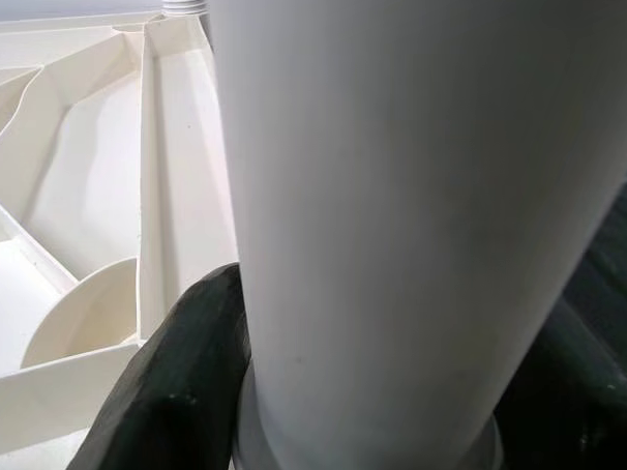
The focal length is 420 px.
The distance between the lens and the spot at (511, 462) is 6.1 cm.
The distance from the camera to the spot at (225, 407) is 6.2 cm.
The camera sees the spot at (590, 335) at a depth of 6.2 cm.
